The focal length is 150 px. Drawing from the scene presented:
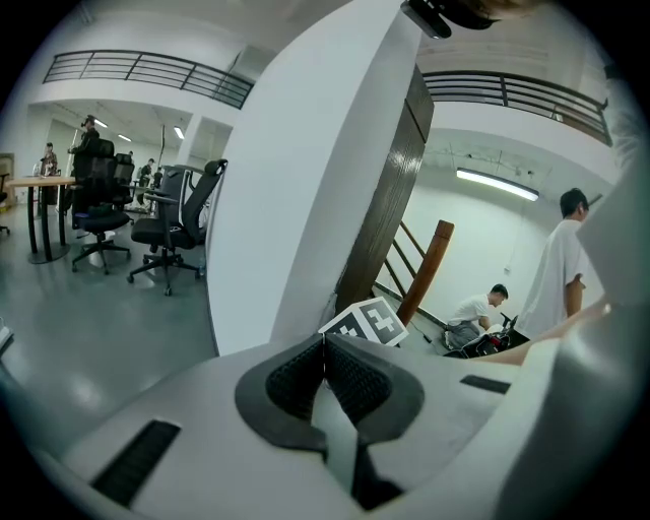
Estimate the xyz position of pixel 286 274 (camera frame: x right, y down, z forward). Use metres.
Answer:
(-0.047, 0.019, 0.196)

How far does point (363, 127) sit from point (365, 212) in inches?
4.79

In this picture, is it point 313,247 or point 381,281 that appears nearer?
point 313,247

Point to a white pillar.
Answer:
[295,183]

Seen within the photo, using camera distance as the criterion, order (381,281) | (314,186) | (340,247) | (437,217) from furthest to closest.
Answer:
(381,281) → (437,217) → (340,247) → (314,186)

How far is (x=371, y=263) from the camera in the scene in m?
0.302

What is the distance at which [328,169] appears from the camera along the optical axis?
0.163 metres

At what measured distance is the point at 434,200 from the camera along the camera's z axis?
7.276 ft

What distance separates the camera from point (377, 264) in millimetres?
323

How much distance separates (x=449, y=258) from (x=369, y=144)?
2741mm

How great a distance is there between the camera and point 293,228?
0.648ft

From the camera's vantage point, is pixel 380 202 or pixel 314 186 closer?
pixel 314 186

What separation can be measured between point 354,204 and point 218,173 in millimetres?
1447

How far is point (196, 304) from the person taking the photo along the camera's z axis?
1.022 meters

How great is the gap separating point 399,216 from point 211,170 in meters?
1.532

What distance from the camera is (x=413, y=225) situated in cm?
250.5

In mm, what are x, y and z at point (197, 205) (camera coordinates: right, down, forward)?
(-992, -429, 974)

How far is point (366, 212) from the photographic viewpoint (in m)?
0.229
